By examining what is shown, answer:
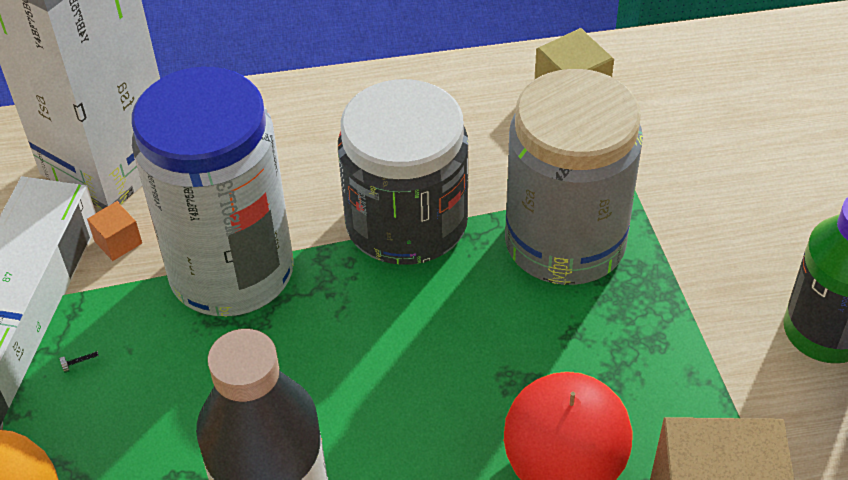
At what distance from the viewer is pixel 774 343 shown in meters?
0.796

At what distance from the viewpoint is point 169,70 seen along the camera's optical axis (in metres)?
2.351

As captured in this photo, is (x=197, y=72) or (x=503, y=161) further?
(x=503, y=161)

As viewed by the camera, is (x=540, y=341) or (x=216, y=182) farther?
(x=540, y=341)

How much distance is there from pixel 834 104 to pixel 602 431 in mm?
369

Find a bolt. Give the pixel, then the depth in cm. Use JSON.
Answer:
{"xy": [76, 360], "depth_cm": 78.8}

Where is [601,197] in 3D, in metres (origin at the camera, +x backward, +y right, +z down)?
(-0.758, 0.103, -0.025)

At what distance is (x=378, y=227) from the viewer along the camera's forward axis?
80.8cm

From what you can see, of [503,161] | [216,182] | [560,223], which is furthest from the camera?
[503,161]

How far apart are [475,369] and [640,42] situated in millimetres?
322

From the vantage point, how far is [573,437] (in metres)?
0.683

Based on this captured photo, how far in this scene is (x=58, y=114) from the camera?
0.820m

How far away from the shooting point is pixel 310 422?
609 mm

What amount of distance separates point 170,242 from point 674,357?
30.9 centimetres

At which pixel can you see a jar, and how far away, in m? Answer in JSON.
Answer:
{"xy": [404, 171], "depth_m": 0.769}

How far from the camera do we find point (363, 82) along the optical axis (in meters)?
0.952

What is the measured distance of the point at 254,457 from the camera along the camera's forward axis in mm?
593

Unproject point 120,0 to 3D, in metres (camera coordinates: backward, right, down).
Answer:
(-0.788, -0.184, -0.145)

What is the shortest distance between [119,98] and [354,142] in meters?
0.164
